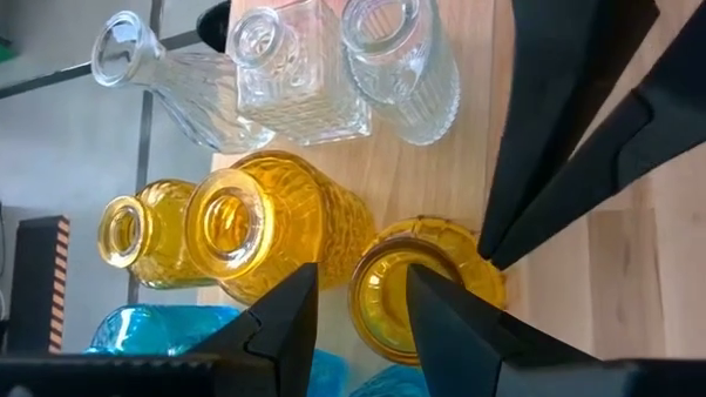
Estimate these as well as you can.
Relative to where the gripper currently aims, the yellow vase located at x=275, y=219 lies three centimetres to the left and zero centimetres up.
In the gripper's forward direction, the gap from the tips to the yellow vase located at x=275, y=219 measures four centimetres.
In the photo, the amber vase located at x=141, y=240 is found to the left of the gripper.
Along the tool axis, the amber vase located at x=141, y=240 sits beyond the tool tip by seven centimetres.
